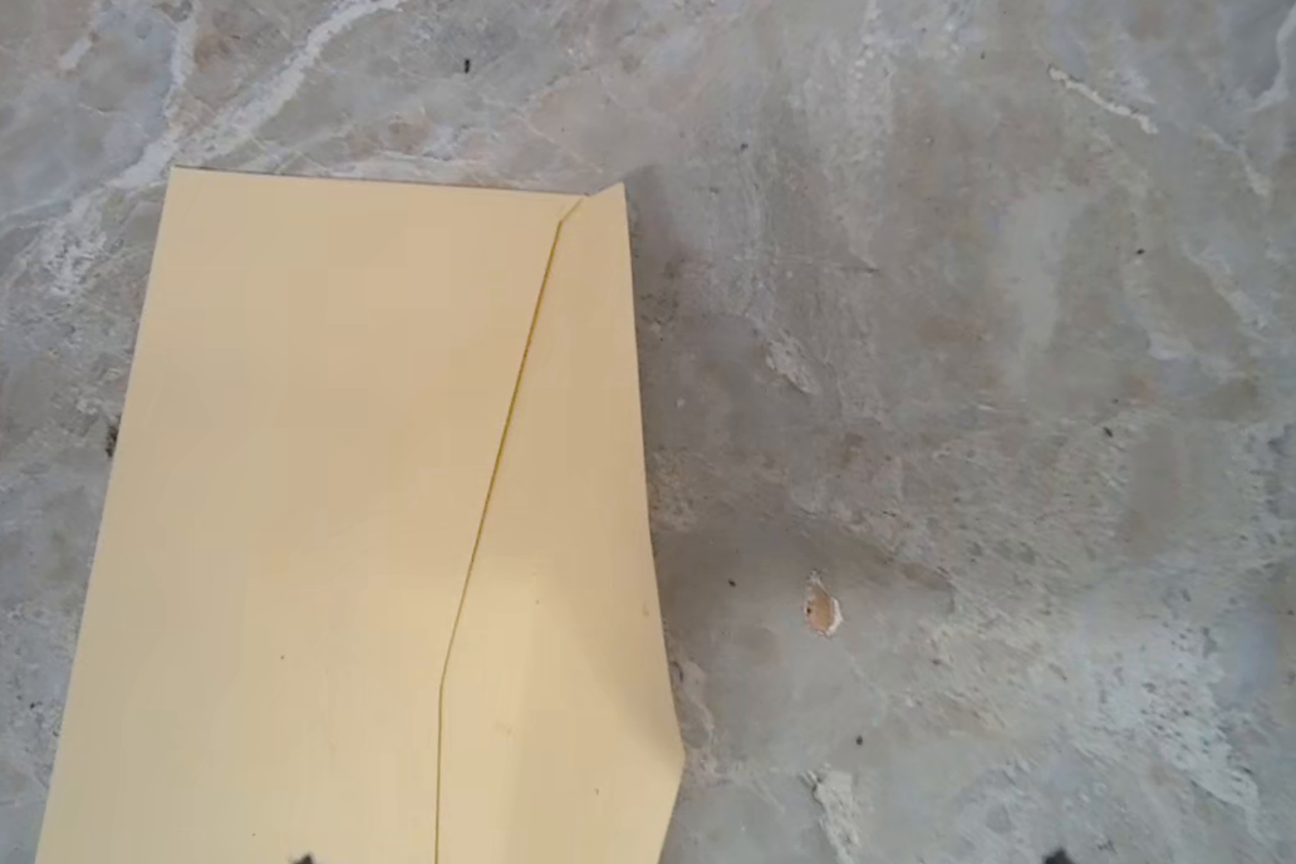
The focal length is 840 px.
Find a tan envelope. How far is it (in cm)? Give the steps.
Pixel: (373, 678)
Edge pixels: (84, 616), (677, 732)
Apparent span = sqrt((677 - 84)^2 + (732 - 616)^2) = 604 px
Real span: about 14.6 cm
Distance from the camera = focal length * real span / apparent span = 840 * 14.6 / 604 = 20.3 cm
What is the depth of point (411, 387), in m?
0.20
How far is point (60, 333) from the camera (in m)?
0.22
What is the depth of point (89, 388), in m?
0.21
